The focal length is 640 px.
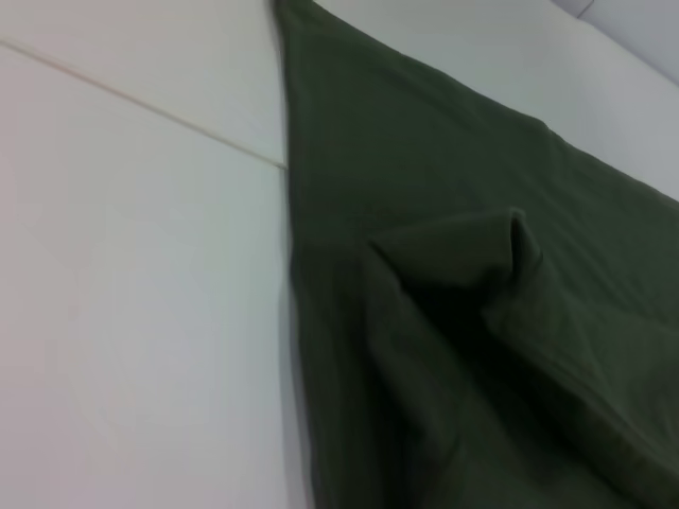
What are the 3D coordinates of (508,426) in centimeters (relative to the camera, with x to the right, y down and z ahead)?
(7.5, 7.2, 27.6)

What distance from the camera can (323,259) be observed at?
0.278 m

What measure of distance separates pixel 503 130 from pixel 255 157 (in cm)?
23.4

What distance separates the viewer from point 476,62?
534 millimetres

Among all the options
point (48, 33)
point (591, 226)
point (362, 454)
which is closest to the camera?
point (362, 454)

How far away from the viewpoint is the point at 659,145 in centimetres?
68.1

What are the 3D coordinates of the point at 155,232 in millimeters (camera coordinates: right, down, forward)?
(-65, -9, 239)

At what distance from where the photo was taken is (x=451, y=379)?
27.1 centimetres

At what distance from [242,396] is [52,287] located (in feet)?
0.227

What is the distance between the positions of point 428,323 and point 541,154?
252 mm

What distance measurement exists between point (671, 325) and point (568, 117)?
9.07 inches

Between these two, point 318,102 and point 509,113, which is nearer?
point 318,102

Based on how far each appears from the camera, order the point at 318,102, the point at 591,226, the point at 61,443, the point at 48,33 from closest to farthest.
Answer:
the point at 61,443
the point at 48,33
the point at 318,102
the point at 591,226

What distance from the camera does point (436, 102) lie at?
0.435m

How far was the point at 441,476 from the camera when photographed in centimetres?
23.3

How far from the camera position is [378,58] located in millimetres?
425

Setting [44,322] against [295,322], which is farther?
[295,322]

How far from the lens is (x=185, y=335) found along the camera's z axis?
0.218m

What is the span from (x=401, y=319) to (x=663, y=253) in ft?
1.030

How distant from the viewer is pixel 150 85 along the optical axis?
28.9 cm

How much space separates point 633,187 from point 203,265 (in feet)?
1.415

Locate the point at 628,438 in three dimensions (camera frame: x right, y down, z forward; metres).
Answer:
(0.129, 0.079, 0.285)
